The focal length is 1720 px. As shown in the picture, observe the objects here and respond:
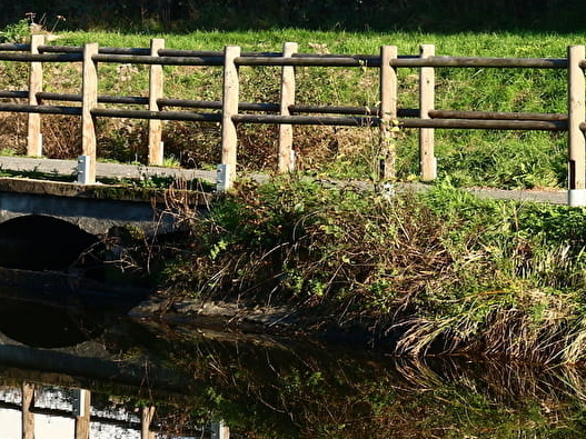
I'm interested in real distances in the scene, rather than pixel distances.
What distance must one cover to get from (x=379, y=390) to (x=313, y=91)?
293 inches

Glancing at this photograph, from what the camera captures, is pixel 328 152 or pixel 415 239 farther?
pixel 328 152

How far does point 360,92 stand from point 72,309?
619cm

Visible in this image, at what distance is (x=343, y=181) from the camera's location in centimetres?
1445

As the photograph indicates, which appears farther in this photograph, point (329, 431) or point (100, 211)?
point (100, 211)

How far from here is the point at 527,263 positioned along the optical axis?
13.1 m

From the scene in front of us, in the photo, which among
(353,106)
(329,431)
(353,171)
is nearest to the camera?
(329,431)

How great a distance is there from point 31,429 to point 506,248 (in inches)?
153

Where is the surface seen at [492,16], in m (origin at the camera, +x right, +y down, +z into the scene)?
(3.46, -3.53, 29.79)

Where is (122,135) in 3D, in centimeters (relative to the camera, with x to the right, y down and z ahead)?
(-193, -96, 1966)

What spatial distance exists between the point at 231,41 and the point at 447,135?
834cm

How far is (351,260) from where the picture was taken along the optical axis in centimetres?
1360

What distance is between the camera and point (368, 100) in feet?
67.5

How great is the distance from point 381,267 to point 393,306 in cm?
31

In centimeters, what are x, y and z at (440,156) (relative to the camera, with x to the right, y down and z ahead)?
(153, -66, 1778)

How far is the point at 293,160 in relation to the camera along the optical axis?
16.0m

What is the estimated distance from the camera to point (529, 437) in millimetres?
11221

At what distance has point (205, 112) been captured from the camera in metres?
18.9

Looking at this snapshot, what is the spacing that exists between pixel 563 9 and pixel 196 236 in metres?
15.7

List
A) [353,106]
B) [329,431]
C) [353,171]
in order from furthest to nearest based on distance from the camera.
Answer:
[353,106]
[353,171]
[329,431]

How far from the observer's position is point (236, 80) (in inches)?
614

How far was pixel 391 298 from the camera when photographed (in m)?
13.3

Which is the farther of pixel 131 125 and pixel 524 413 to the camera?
pixel 131 125
